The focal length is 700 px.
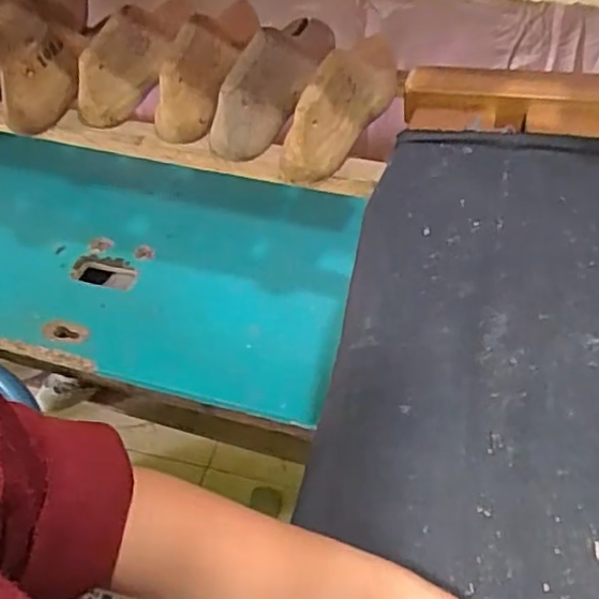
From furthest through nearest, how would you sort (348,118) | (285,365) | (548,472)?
(285,365), (348,118), (548,472)

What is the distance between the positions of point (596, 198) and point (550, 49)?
540 mm

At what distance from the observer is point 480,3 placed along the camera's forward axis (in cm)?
95.9

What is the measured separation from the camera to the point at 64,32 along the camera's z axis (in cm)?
76.1

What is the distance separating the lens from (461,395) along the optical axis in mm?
470

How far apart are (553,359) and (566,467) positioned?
0.081 metres

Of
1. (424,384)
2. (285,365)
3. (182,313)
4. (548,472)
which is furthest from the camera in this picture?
(182,313)

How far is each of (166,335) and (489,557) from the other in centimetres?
56.0

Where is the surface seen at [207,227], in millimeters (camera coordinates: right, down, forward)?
(-131, -102, 999)

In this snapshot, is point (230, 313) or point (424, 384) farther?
point (230, 313)

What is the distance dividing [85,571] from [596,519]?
285 millimetres

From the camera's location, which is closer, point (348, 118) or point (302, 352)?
point (348, 118)

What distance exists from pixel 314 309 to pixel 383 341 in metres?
0.380

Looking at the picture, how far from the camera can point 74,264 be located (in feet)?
3.179

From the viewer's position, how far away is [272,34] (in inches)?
28.33

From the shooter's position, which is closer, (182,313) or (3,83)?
(3,83)

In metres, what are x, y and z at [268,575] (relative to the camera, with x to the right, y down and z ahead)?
(-0.016, 0.140, 0.357)

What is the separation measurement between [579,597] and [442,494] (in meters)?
0.091

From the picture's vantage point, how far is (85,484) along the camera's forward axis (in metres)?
0.356

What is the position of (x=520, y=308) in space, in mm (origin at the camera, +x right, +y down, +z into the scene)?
(162, 6, 507)

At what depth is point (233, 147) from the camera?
2.229ft

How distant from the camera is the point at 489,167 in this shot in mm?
607

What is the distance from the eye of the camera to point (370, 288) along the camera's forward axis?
529mm
